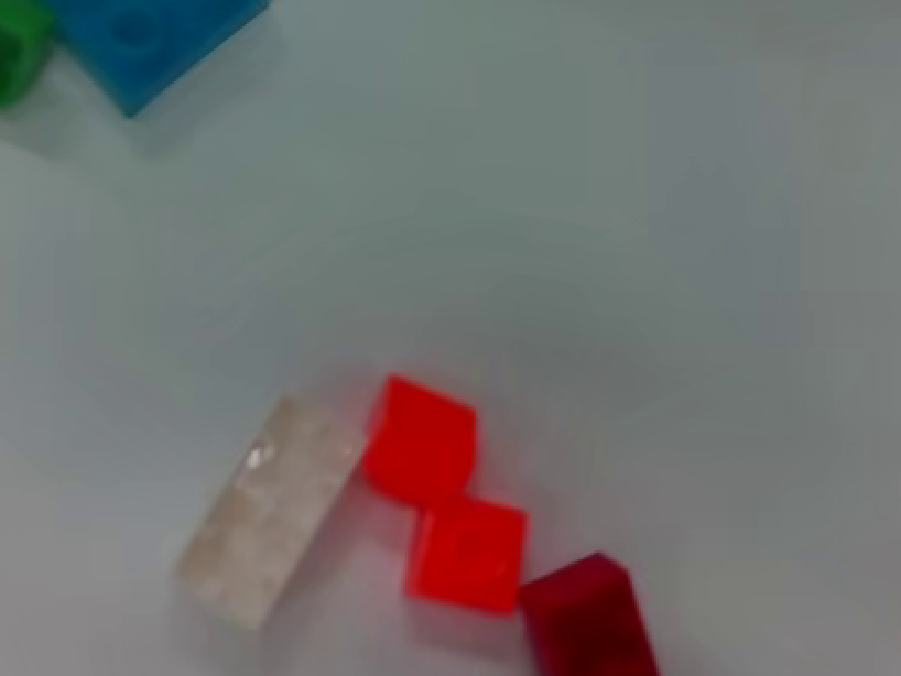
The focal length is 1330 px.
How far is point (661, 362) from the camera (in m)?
0.222
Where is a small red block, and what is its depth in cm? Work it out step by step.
Pixel: (470, 544)
Edge pixels: (414, 540), (521, 564)
Span in pixels = √((521 − 414)² + (564 − 540)²) = 110 px
True span ≈ 1.6 cm
Depth = focal length × true span / span in pixels = 1330 × 1.6 / 110 = 19.3 cm
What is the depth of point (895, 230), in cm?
23.5
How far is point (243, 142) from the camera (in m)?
0.221
